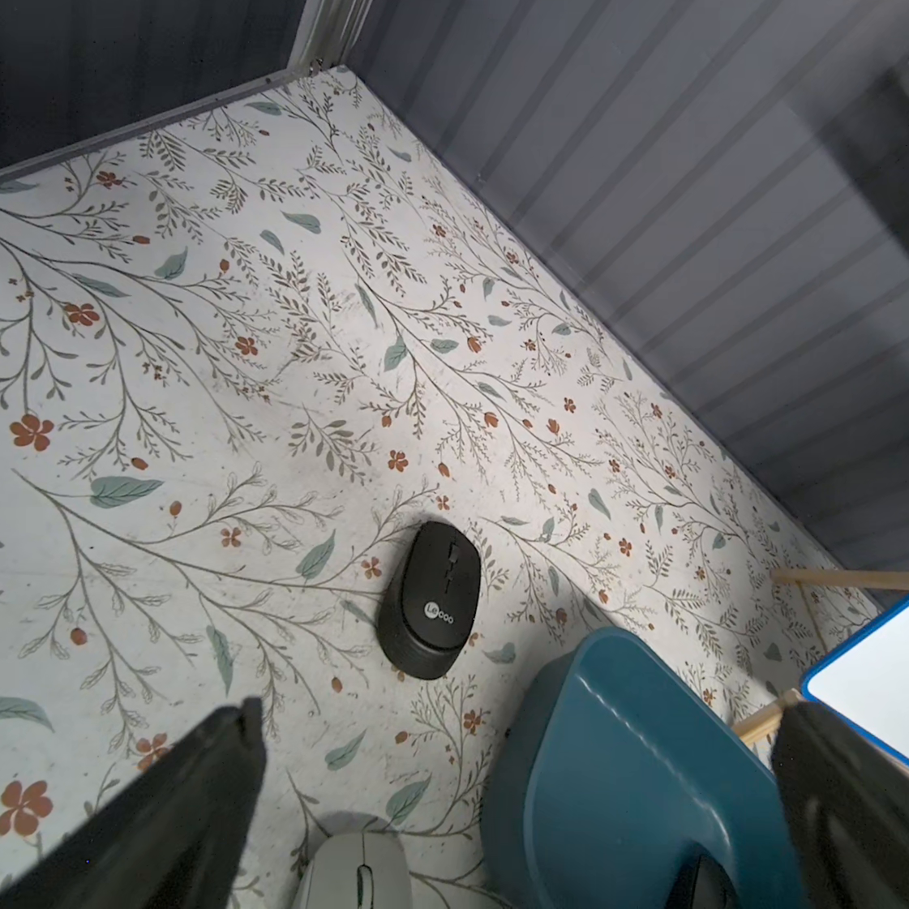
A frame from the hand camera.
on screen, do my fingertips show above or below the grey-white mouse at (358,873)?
above
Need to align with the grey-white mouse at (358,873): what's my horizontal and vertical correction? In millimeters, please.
left by 74, down by 214
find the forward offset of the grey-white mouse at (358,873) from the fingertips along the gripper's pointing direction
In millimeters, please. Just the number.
81
